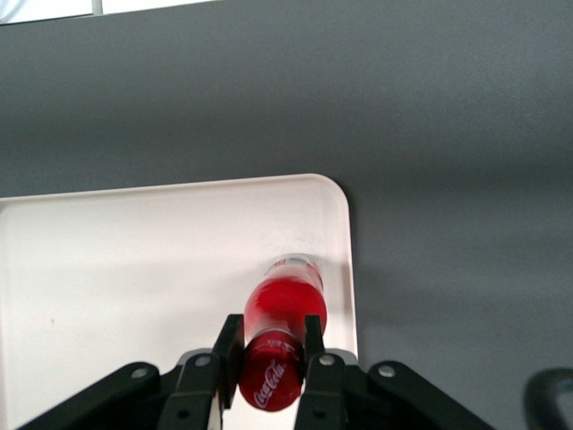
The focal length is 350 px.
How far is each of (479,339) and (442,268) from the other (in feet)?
0.24

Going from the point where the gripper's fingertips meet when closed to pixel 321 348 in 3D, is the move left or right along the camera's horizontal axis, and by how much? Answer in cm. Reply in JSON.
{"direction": "right", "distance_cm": 2.1}

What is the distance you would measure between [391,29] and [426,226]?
184mm

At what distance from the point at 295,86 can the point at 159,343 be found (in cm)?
28.1

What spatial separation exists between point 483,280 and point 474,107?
0.16 m

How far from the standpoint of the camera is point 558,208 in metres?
0.30

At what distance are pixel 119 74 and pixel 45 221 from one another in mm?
167

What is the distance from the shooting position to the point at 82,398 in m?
0.09

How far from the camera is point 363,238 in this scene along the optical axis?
0.32m

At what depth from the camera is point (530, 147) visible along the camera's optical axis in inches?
12.03

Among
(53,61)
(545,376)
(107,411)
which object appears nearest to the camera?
(107,411)

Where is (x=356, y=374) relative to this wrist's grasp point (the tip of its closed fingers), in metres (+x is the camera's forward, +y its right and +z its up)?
(-0.049, 0.030, 0.004)

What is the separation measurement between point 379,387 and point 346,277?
0.22m

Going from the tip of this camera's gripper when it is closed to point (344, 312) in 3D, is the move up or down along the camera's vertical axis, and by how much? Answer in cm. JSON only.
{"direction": "down", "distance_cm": 3.7}

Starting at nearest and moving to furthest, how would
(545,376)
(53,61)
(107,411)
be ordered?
(107,411), (545,376), (53,61)

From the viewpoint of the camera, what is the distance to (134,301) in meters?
0.34

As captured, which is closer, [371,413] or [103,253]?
[371,413]

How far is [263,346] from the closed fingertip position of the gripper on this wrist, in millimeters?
15

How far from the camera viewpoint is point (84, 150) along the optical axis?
0.34 m

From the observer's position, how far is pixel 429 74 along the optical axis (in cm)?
31.3

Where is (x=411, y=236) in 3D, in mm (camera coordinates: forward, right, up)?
(316, 110, -20)

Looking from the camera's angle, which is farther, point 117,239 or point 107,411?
point 117,239

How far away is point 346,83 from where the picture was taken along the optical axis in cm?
32.0

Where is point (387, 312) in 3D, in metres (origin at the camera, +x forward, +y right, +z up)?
(0.318, 0.089, -0.090)

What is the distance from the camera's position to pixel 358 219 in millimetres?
320

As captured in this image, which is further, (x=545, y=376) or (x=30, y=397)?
(x=30, y=397)

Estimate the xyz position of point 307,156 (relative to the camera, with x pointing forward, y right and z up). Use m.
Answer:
(0.324, 0.016, 0.055)
